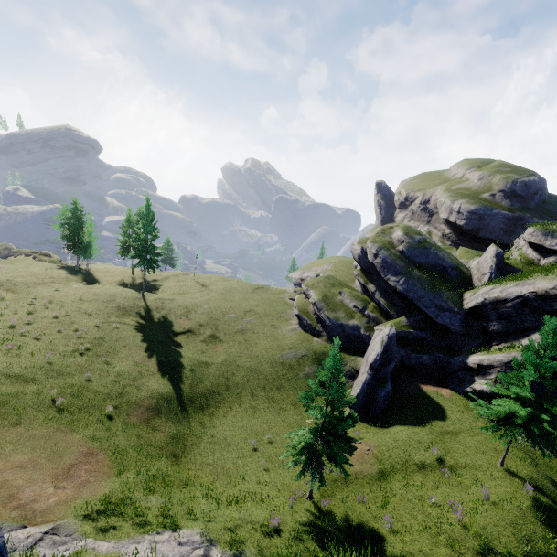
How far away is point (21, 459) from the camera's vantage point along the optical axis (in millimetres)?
15600

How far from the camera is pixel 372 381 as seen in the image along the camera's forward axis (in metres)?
28.3

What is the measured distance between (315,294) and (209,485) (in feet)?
89.9

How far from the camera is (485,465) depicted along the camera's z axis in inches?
790

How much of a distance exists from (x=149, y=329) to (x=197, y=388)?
1196cm

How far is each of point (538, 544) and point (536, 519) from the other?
1.59 metres

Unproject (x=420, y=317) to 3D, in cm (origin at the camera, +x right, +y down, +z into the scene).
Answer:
(1618, 453, 3349)

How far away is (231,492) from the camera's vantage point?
19.4 m

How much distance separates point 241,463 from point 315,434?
9742mm

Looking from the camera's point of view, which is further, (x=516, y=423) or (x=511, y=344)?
(x=511, y=344)

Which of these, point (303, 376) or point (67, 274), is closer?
point (303, 376)

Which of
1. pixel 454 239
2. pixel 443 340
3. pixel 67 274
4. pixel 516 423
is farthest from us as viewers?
pixel 454 239

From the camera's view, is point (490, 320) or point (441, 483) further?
point (490, 320)

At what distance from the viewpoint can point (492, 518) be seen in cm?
1636

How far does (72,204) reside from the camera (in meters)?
56.8

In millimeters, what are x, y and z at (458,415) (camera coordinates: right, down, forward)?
(15371, 11741, 24995)

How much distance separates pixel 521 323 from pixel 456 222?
3108cm

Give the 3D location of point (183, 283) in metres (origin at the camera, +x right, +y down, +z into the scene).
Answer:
(-19.09, 0.98, 58.56)

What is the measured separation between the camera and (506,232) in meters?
47.2

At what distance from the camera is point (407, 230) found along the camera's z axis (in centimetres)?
3724

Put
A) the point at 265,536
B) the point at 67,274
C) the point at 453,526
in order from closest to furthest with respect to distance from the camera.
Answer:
1. the point at 265,536
2. the point at 453,526
3. the point at 67,274

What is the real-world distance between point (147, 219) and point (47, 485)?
1317 inches

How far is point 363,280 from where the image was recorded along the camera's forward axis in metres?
40.5
